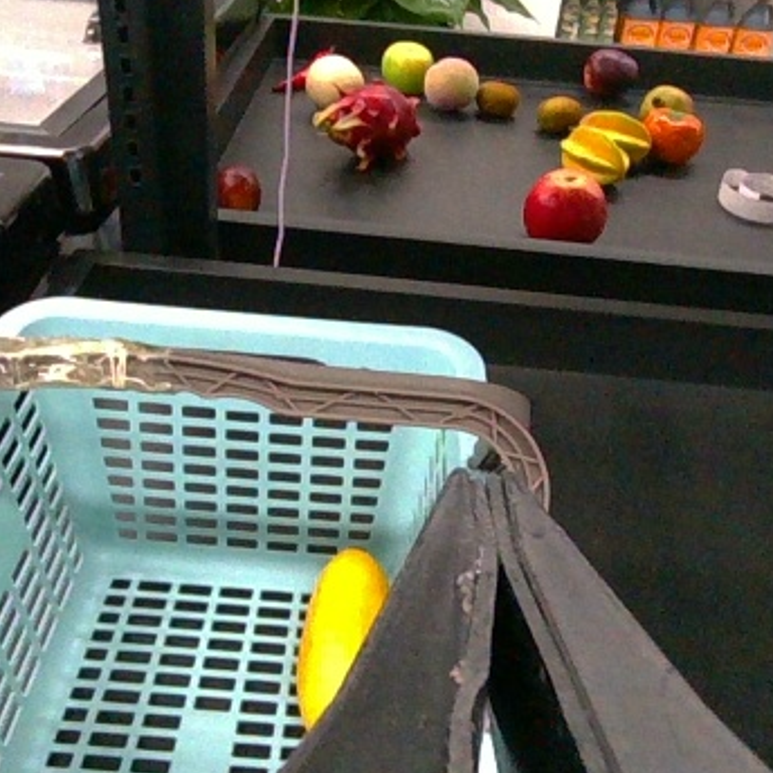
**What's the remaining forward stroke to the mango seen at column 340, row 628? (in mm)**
286 mm

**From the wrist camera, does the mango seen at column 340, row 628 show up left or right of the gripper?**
Left

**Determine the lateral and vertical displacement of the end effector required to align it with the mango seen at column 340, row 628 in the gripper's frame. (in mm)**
Left 37 mm / down 343 mm

